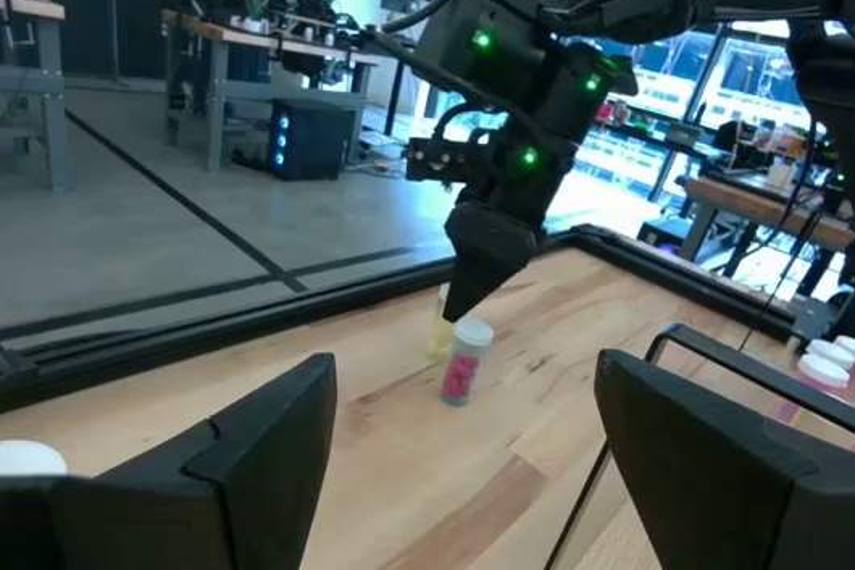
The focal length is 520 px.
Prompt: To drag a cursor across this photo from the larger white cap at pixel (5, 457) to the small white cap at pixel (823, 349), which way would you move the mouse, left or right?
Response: right

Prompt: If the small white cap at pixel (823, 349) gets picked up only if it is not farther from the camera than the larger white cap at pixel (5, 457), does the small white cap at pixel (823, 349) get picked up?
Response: no

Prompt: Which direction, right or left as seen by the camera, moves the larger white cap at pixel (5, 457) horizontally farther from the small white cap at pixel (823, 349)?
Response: left

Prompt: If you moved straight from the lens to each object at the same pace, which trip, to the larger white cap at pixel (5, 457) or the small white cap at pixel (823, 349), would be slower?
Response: the small white cap

